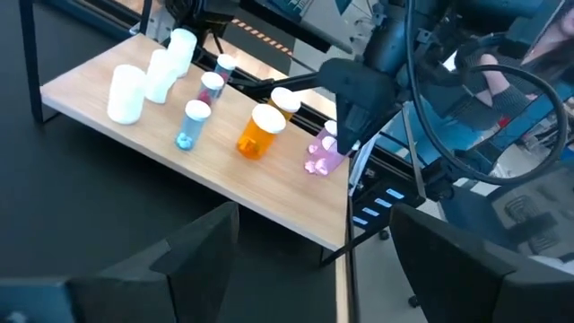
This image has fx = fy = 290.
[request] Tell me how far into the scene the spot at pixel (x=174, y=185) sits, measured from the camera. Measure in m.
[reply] Around 0.368 m.
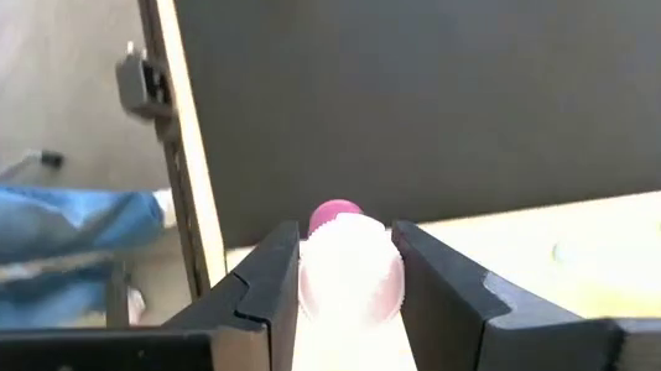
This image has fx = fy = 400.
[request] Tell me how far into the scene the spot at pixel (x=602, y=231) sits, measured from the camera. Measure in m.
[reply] Around 0.278 m.
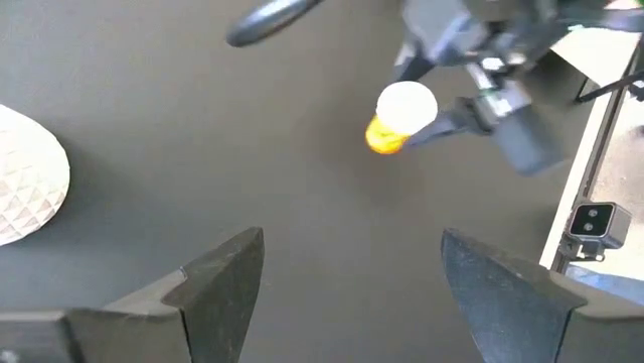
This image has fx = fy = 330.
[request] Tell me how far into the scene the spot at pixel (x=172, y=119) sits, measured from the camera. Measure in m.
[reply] Around 0.346 m.
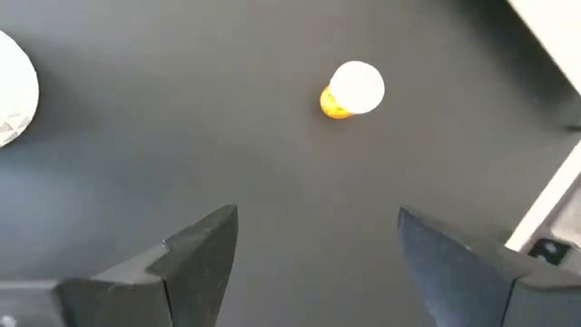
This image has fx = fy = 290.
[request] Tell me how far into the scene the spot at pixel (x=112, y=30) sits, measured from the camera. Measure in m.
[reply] Around 0.291 m.
